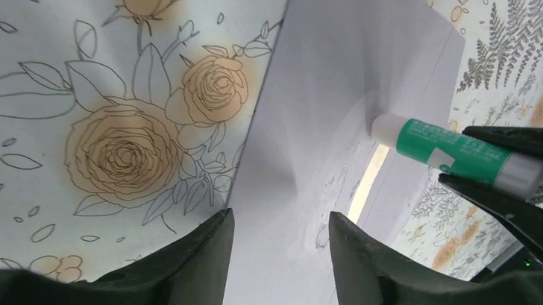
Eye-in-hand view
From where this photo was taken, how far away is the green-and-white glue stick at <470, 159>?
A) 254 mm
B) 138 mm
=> B
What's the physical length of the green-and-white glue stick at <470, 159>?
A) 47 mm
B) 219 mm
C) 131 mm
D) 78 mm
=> D
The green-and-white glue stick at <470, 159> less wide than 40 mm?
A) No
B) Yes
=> B
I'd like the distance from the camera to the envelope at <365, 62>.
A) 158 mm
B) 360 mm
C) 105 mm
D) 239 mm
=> A
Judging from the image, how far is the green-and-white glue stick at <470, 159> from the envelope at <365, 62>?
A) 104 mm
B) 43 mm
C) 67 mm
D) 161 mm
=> C
